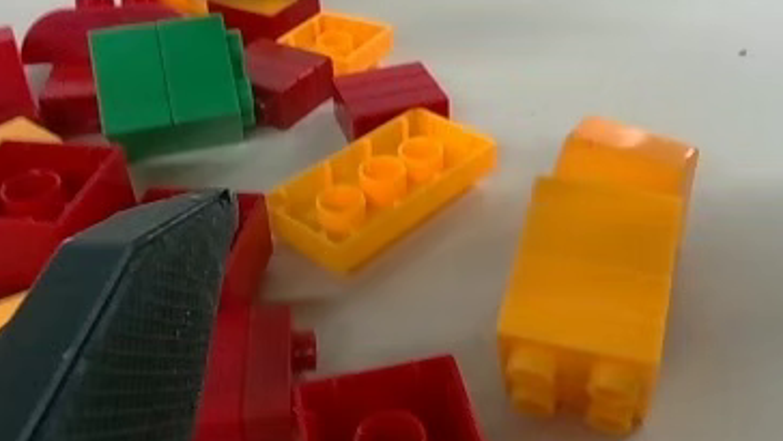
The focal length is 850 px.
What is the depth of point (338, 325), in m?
0.211
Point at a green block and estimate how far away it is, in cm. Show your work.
Position in the image: (130, 76)
Opposite edges: (98, 90), (164, 80)
Apparent size = √((164 - 98)² + (90 - 80)²) = 67 px
True size ≈ 1.9 cm
Distance = focal length × true size / apparent size = 850 × 1.9 / 67 = 24.1 cm
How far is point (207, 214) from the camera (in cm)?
9.2
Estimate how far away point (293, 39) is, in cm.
31.0
